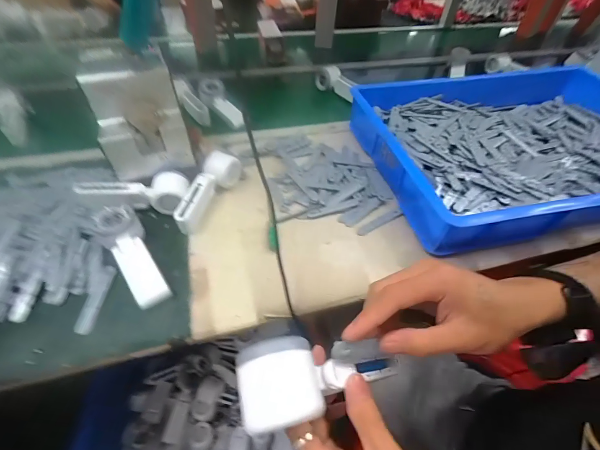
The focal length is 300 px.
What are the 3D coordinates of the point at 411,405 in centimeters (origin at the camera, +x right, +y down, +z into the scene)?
(16.8, 27.2, 44.6)

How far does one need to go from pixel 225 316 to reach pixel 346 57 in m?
1.304

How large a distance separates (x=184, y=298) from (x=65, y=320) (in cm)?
14.3

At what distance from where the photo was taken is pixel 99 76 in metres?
0.414

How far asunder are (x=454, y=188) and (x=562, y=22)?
1.702m

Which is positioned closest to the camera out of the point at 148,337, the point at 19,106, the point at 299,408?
the point at 299,408

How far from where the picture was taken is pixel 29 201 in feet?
1.515

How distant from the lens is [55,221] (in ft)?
1.459

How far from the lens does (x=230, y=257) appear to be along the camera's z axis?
45.0 cm

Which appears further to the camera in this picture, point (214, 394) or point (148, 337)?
point (214, 394)

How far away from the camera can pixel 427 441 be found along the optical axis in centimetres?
41.0

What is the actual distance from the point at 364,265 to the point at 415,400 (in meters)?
0.220

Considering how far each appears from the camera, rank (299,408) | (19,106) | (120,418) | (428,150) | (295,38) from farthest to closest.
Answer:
(295,38) > (120,418) > (19,106) > (428,150) > (299,408)

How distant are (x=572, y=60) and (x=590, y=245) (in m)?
0.869

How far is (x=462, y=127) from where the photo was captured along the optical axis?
0.598 metres

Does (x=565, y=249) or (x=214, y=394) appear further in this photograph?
(x=214, y=394)

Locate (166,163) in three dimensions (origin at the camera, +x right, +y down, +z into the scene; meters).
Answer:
(-0.216, -0.100, 0.478)

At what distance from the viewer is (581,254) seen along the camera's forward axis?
0.490m

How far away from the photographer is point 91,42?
0.965 meters

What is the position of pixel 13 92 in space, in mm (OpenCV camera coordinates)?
(-613, -282, 634)

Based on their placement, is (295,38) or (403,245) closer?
(403,245)

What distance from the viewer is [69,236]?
43.3 centimetres

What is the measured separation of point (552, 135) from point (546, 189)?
23.0 cm
